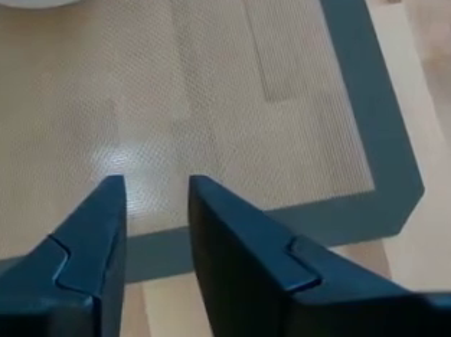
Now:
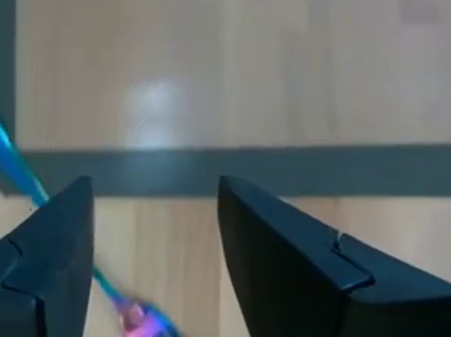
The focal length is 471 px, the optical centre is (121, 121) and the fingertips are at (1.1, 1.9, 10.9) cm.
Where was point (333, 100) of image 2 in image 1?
[222, 177]
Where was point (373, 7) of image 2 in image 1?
[242, 93]
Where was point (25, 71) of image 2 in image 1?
out of view
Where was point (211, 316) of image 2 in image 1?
out of view
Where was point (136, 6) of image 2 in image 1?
[43, 120]
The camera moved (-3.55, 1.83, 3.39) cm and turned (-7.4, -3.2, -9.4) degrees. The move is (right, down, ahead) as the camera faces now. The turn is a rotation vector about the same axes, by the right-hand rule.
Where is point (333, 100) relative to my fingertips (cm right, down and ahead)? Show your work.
Match in image 1: (222, 177)
Lens distortion: small
Without the rotation = (222, 177) rotated by (7.4, 3.2, 9.4) degrees = (243, 134)
Shift in x = 243 - 333 = -90 px
Pixels from centre = 243 - 121 = 122 px
Depth = (focal length × move right - pixels from centre × move ahead) / shift = (471 × (-3.55) - 122 × 3.39) / (-90) = (-1672.05 - 413.58) / (-90) = -2085.63 / (-90) = 23.2 cm
Right of the camera = (x - centre x) × depth / focal length = (333 - 121) × 23.2 / 471 = 10.4 cm
Down from the camera = (y - centre y) × depth / focal length = (100 - 121) × 23.2 / 471 = -1.0 cm
From the fingertips = (right, down, depth) - fingertips = (10.4, -1.0, 23.2) - (1.1, 1.9, 10.9) = (9.3, -2.9, 12.3) cm
Between the fingers? no
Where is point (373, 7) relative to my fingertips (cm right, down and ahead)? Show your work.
Match in image 1: (242, 93)
Lens distortion: small
Without the rotation = (242, 93) rotated by (7.4, 3.2, 9.4) degrees = (280, 54)
Shift in x = 280 - 373 = -93 px
Pixels from centre = 280 - 121 = 159 px
Depth = (focal length × move right - pixels from centre × move ahead) / shift = (471 × (-3.55) - 159 × 3.39) / (-93) = (-1672.05 - 539.01) / (-93) = -2211.06 / (-93) = 23.8 cm
Right of the camera ≈ 12.9 cm
Down from the camera ≈ -5.8 cm
From the fingertips = (right, down, depth) - fingertips = (12.9, -5.8, 23.8) - (1.1, 1.9, 10.9) = (11.8, -7.7, 12.9) cm
Between the fingers? no
